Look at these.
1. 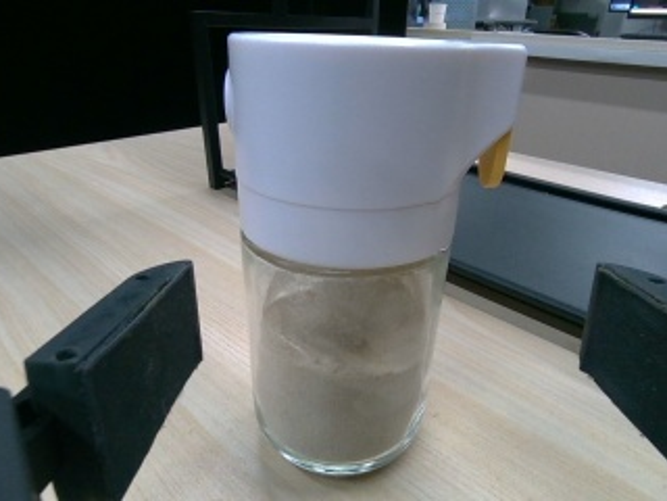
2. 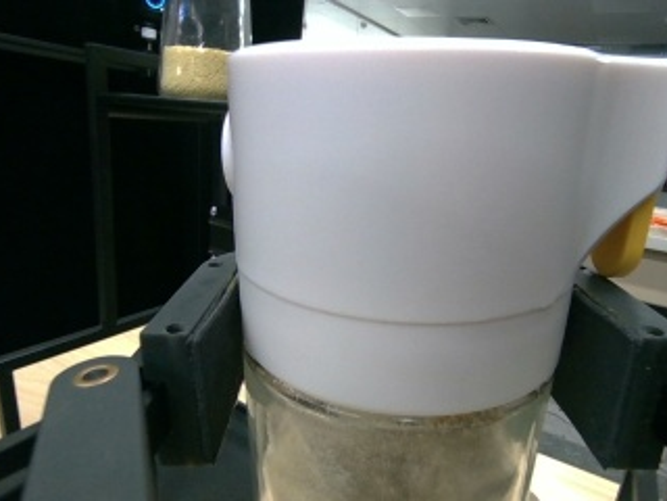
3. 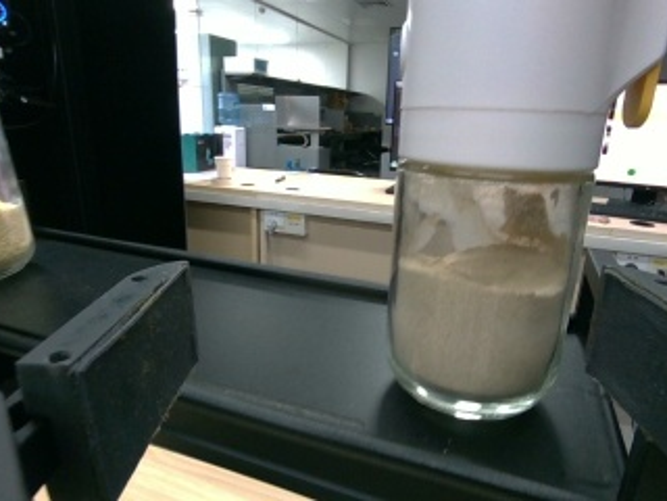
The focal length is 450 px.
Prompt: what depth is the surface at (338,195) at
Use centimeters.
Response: 156.4 cm

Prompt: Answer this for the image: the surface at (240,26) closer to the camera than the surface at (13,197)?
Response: No

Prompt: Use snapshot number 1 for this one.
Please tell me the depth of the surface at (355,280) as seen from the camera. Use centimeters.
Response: 12.2 cm

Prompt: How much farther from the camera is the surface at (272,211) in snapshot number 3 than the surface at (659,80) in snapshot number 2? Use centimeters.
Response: 147.7 cm

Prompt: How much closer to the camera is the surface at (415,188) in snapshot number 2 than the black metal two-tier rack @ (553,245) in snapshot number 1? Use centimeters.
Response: 24.0 cm

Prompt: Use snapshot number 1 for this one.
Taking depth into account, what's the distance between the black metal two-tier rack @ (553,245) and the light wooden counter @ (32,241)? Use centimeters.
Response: 35.1 cm

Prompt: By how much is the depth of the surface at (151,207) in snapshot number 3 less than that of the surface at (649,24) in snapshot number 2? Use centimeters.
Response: 292.2 cm

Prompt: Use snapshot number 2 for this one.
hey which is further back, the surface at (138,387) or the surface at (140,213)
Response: The surface at (140,213)

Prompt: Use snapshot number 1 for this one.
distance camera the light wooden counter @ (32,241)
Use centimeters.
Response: 31.5 cm

